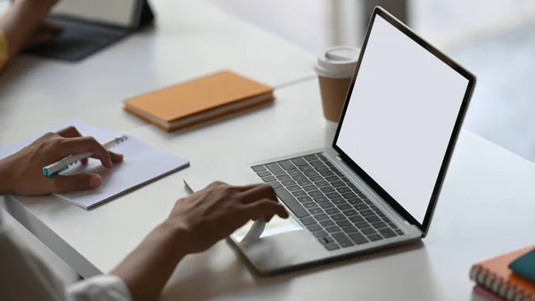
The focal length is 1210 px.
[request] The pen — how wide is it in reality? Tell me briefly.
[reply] Something like 0.01 meters.
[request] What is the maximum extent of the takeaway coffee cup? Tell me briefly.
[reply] around 0.11 meters
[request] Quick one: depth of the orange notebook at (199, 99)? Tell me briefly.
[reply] The camera is 1.96 meters from the orange notebook at (199, 99).
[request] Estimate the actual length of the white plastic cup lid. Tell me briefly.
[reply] It measures roughly 0.07 meters.
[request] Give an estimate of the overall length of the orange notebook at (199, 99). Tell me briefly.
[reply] I'd say 0.24 meters.
